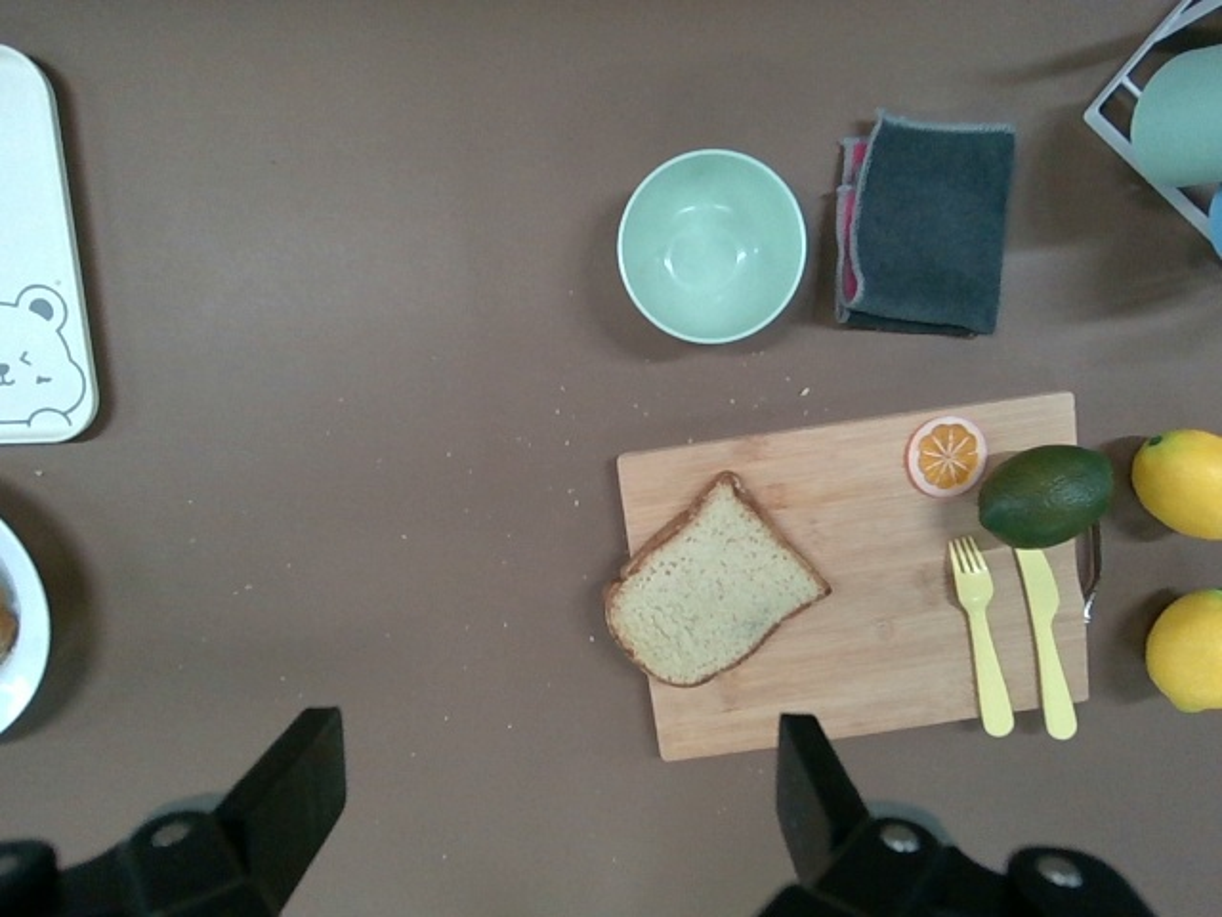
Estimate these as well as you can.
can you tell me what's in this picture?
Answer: a robot gripper is over a brown table with kitchen items on it, including a wooden board holding food and yellow cutlery, a mint green bowl, folded cloths and two lemons.
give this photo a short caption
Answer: gripper above a kitchen-themed tabletop
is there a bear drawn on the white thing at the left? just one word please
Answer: yes
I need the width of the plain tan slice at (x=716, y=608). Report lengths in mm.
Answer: For the plain tan slice at (x=716, y=608), the width is 139 mm.
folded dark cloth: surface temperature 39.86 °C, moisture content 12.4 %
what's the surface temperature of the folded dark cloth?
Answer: the folded dark cloth's surface temperature is 39.86 °C.
